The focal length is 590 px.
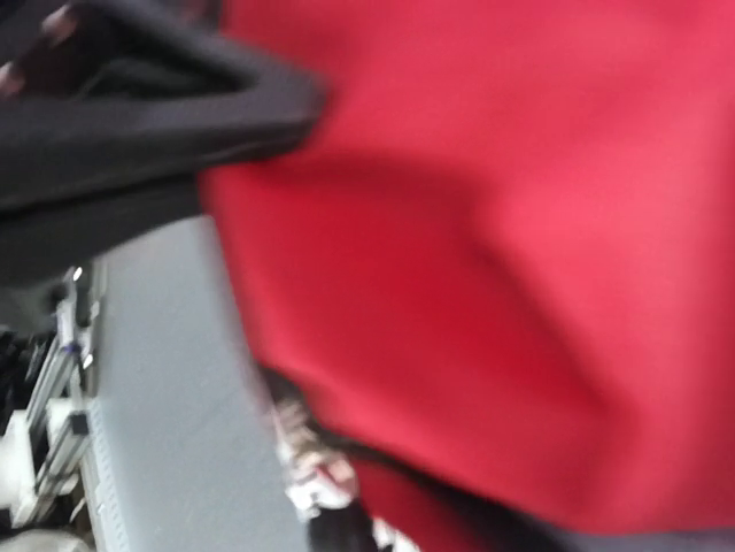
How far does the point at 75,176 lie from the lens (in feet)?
0.337

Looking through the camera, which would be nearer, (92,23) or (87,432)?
(92,23)

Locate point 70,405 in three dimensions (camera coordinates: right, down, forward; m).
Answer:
(-0.406, 0.179, 0.756)

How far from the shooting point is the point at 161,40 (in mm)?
118

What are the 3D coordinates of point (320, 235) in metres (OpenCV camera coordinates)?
(-0.007, -0.008, 0.107)

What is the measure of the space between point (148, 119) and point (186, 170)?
1.2cm

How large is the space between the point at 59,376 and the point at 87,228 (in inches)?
31.11

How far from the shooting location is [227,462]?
40.8cm

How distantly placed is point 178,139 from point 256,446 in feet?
1.019

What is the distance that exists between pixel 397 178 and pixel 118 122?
0.170 feet

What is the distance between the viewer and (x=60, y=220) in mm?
111

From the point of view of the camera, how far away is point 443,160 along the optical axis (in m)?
0.100

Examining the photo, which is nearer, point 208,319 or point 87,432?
point 208,319

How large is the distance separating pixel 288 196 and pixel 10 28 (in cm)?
7.3

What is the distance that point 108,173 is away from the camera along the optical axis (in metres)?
0.104

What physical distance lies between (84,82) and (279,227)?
6.5cm

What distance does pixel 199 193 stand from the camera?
11.3 cm

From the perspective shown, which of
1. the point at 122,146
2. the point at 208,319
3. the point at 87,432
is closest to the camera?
the point at 122,146

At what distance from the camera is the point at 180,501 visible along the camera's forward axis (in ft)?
1.549

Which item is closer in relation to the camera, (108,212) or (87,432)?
(108,212)

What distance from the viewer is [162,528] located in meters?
0.504

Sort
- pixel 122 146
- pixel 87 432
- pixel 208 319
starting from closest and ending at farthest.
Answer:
1. pixel 122 146
2. pixel 208 319
3. pixel 87 432

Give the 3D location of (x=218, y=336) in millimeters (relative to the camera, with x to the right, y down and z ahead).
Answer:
(-105, 44, 424)
